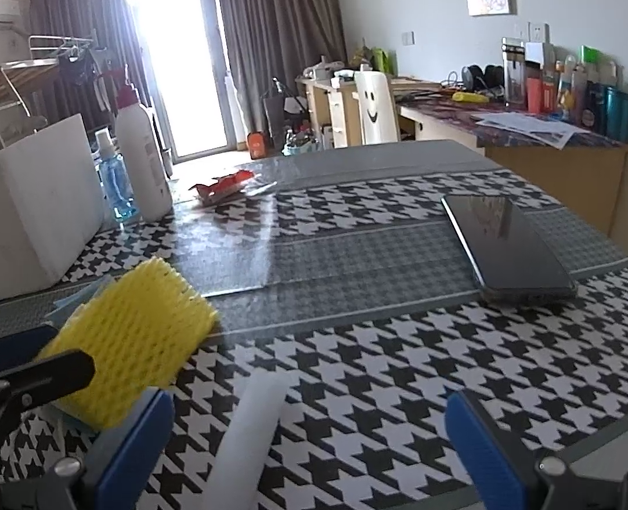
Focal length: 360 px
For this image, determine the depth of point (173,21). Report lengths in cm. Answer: approximately 303 centimetres
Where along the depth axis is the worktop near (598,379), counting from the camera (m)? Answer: approximately 0.15 metres
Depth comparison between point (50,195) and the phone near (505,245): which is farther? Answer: point (50,195)
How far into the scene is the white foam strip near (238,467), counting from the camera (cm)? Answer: approximately 13 centimetres
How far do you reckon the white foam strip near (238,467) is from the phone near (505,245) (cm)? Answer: approximately 24 centimetres
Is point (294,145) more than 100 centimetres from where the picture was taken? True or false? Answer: true
